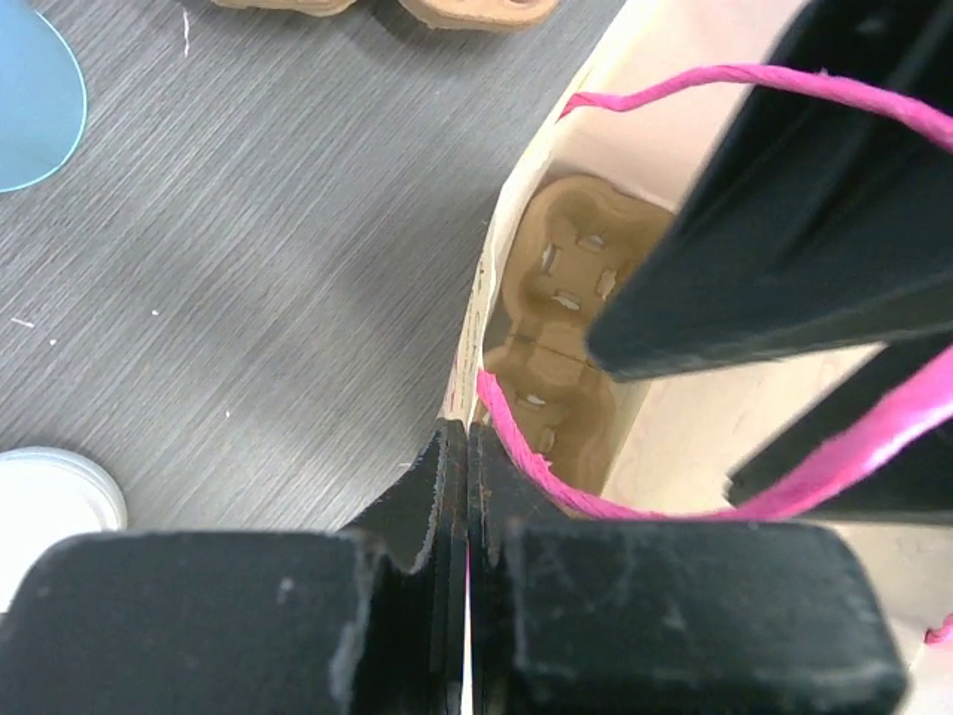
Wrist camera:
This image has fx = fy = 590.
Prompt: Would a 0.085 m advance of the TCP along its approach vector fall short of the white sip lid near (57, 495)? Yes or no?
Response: No

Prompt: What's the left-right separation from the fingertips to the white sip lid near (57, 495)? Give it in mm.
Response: Left: 223 mm

